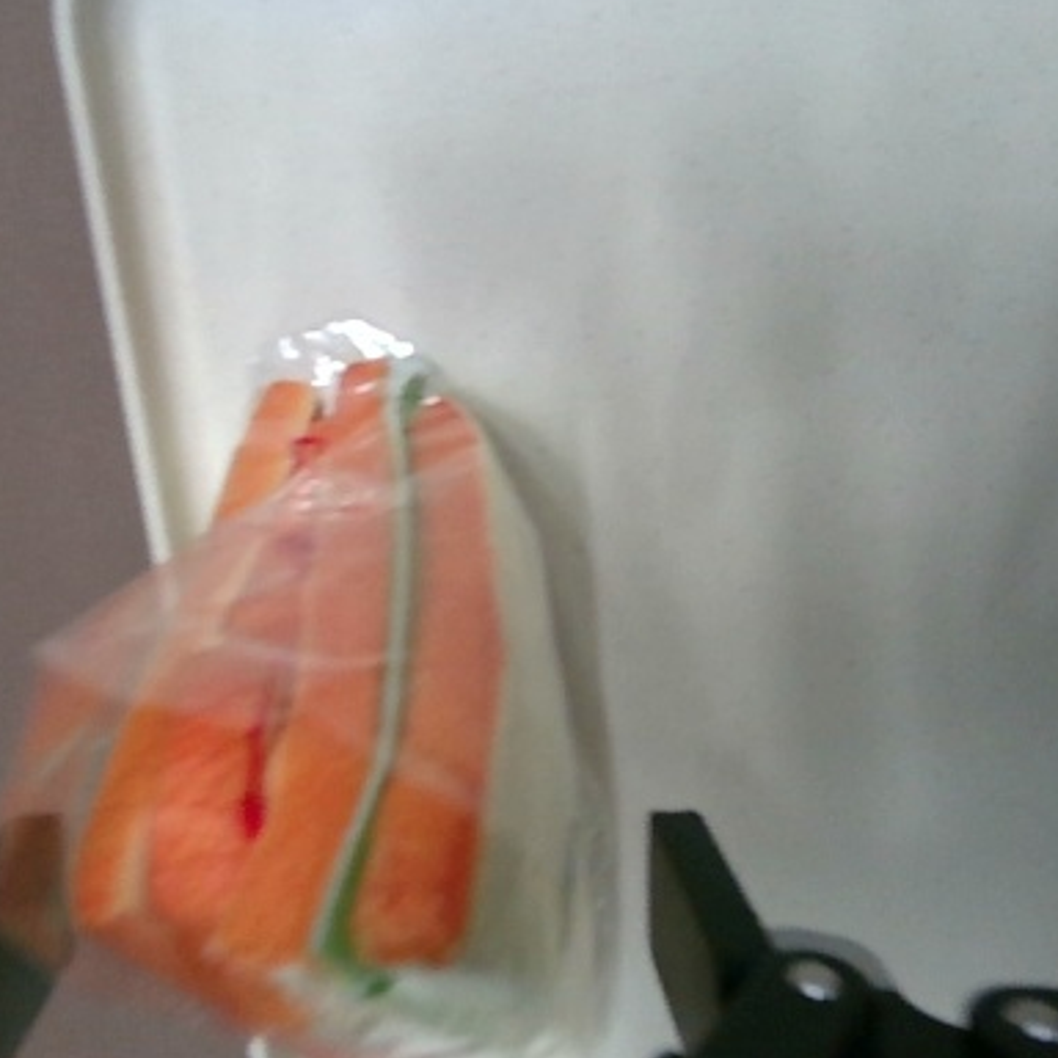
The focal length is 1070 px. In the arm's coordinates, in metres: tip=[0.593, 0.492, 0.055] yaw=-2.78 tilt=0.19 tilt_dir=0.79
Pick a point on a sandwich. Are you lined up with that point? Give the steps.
Sandwich: pixel (340, 739)
Where the gripper would land: (367, 829)
Offset right in the picture ≈ 0.004 m
Offset up in the picture ≈ 0.028 m
Picture right, in the arm's axes = (cos(yaw), sin(yaw)) = (cos(-2.78), sin(-2.78)) = (-0.935, -0.354)
Picture up, in the arm's axes = (-sin(yaw), cos(yaw)) = (0.354, -0.935)
Move = offset right · picture right + offset up · picture up = 0.004 · (-0.935, -0.354) + 0.028 · (0.354, -0.935) = (0.006, -0.028) m
Target = tip + move = (0.593, 0.492) + (0.006, -0.028) = (0.599, 0.464) m
Distance to move = √(0.006² + (-0.028)²) = 0.029 m
Lined up (within 0.02 m)? 0.029 ≥ 0.02, so no
